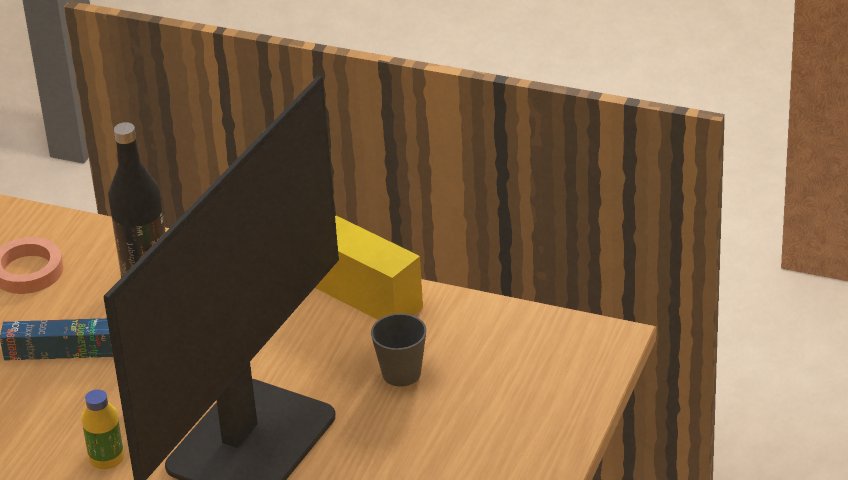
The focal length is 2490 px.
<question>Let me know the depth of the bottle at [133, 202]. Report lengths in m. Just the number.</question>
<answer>3.6</answer>
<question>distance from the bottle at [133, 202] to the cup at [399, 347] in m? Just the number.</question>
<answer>0.4</answer>
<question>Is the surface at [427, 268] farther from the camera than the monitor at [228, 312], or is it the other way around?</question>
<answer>surface at [427, 268]</answer>
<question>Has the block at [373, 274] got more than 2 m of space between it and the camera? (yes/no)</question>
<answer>yes</answer>
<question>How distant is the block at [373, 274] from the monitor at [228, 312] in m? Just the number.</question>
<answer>0.4</answer>
